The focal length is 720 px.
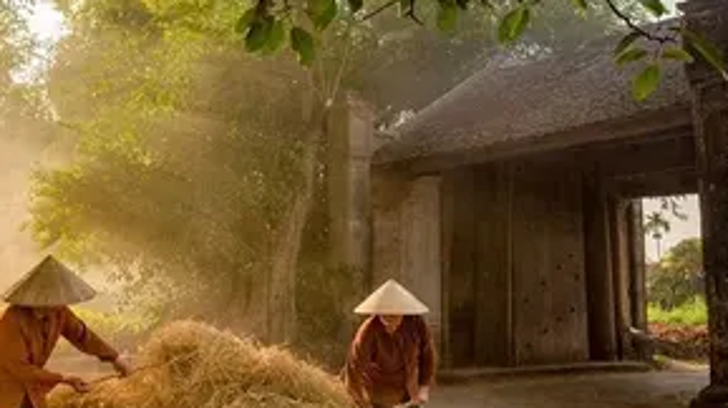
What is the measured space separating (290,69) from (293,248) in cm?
330

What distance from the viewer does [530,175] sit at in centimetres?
1611

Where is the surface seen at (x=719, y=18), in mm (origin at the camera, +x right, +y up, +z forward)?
(4303, 2294, 10379)

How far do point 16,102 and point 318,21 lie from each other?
22.8 metres

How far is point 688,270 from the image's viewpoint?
3502cm

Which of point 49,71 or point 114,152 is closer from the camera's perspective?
point 114,152

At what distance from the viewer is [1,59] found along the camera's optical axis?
10420 millimetres

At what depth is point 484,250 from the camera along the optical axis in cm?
1533

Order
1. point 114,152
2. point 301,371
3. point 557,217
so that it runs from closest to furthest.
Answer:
1. point 301,371
2. point 114,152
3. point 557,217

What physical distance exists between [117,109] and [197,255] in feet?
9.50

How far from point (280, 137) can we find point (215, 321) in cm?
365

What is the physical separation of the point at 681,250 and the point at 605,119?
89.7 feet

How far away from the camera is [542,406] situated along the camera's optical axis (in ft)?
36.6

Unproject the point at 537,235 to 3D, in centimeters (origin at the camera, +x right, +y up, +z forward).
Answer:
(343, -69, 1599)

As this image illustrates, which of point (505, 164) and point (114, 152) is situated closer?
point (114, 152)

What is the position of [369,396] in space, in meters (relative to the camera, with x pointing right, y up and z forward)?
(0.01, -1.48, 5.58)

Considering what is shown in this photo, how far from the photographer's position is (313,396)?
4.63 m

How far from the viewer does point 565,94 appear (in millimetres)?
13590

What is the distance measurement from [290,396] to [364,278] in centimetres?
861

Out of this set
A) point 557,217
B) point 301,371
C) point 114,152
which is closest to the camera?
point 301,371

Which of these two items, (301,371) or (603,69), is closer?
(301,371)

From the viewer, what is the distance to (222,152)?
12.3 m

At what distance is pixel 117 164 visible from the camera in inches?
460
